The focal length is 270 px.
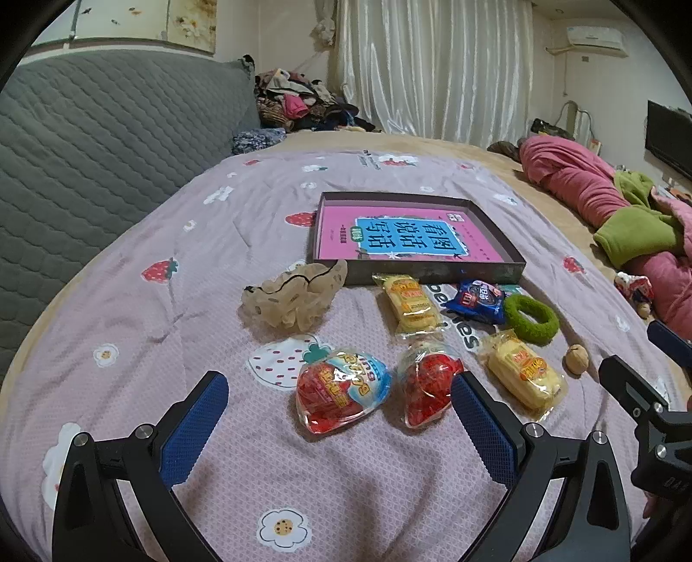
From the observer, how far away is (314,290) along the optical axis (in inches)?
9.63

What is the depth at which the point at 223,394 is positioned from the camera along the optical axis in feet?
0.350

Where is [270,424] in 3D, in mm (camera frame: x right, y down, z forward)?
(-54, 97, 181)

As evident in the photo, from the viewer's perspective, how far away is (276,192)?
0.541 metres

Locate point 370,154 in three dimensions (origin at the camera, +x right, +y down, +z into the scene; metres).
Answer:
(0.098, -0.484, 0.816)

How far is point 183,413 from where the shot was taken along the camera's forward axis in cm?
7.4

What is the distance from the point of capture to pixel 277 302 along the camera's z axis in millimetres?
236

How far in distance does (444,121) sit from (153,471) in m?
2.952

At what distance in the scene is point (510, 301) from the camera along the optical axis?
0.260m

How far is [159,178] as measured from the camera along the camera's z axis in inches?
23.31

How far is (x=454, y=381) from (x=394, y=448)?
93mm

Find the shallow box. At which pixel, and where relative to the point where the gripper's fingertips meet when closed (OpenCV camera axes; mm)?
[432,273], offset (114, -64, 192)

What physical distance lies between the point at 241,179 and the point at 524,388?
27.91 inches

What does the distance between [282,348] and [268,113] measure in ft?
5.743

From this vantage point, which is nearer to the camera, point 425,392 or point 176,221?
point 425,392

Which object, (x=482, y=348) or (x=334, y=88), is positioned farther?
(x=334, y=88)

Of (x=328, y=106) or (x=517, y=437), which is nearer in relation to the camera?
(x=517, y=437)

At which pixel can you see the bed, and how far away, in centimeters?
[130, 328], 23.9 centimeters

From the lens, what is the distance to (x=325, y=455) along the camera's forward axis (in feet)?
0.537
